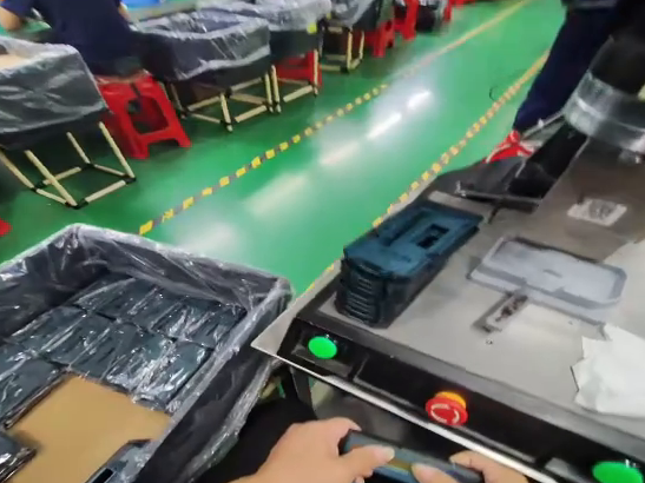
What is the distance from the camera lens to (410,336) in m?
0.40

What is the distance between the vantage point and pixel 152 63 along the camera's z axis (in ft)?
6.74

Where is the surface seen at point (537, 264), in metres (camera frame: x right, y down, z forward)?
(0.260, 0.039, 0.460)

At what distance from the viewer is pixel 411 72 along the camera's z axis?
3338 millimetres

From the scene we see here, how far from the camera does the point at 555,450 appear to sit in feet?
1.08

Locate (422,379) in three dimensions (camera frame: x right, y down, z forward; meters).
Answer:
(0.107, 0.196, 0.376)

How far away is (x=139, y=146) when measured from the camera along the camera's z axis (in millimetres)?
2244

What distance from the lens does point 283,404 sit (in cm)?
55.8

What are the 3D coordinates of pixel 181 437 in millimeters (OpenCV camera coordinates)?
(-185, 340, 430)

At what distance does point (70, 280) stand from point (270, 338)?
58.2 cm

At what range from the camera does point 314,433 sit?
29.5 cm

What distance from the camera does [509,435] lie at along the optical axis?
0.34 m

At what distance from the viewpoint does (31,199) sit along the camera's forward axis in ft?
6.38

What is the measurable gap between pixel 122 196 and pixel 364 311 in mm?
2006
